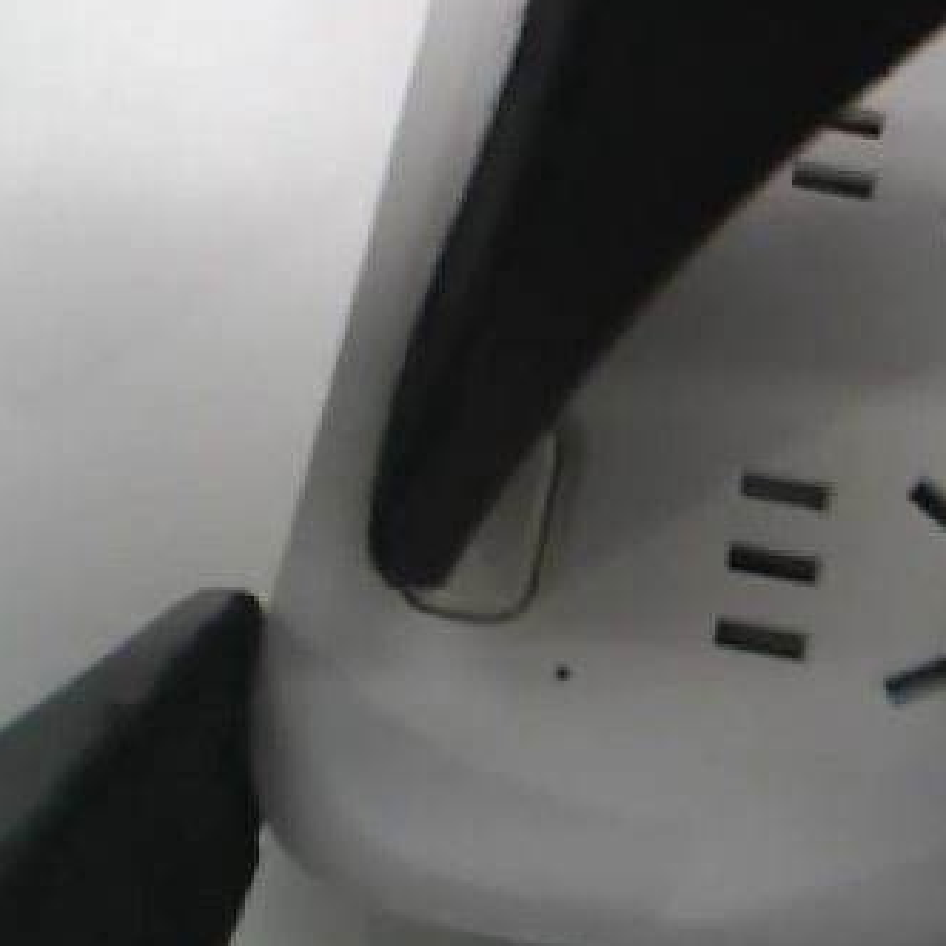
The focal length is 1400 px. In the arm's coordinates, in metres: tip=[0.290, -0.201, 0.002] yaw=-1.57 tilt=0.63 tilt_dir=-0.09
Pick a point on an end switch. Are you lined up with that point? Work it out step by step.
End switch: pixel (522, 568)
Spot straight below the gripper: (692, 740)
Gap right in the picture ≈ -0.014 m
Gap up in the picture ≈ 0.013 m
Picture right, in the arm's axes = (cos(yaw), sin(yaw)) = (cos(-1.57), sin(-1.57)) = (0.001, -1.000)
Picture up, in the arm's axes = (-sin(yaw), cos(yaw)) = (1.000, 0.001)
Move = gap right × picture right + gap up × picture up = -0.014 × (0.001, -1.000) + 0.013 × (1.000, 0.001) = (0.013, 0.014) m
Target = tip + move = (0.290, -0.201) + (0.013, 0.014) = (0.303, -0.187) m
Length of the move = √(0.013² + 0.014²) = 0.019 m
Lined up (within 0.02 m)? 0.019 < 0.02, so yes
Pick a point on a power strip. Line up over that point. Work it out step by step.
Power strip: pixel (907, 804)
Spot straight below the gripper: (692, 740)
Gap right in the picture ≈ 0.016 m
Gap up in the picture ≈ -0.004 m
Picture right, in the arm's axes = (cos(yaw), sin(yaw)) = (cos(-1.57), sin(-1.57)) = (0.001, -1.000)
Picture up, in the arm's axes = (-sin(yaw), cos(yaw)) = (1.000, 0.001)
Move = gap right × picture right + gap up × picture up = 0.016 × (0.001, -1.000) + (-0.004) × (1.000, 0.001) = (-0.004, -0.016) m
Target = tip + move = (0.290, -0.201) + (-0.004, -0.016) = (0.286, -0.217) m
Length of the move = √((-0.004)² + (-0.016)²) = 0.016 m
Lined up to begin with (within 0.02 m)? 0.016 < 0.02, so yes
